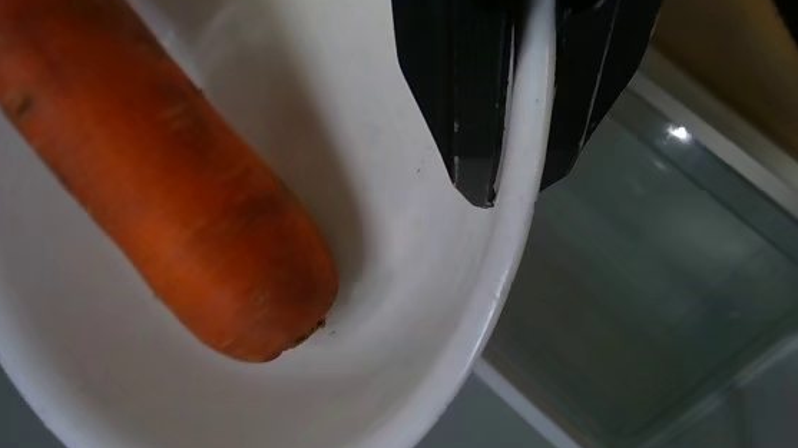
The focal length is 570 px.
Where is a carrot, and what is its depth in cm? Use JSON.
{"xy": [155, 189], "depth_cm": 12.5}
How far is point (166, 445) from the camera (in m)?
0.122
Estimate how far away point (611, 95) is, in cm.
7.4
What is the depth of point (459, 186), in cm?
8.5
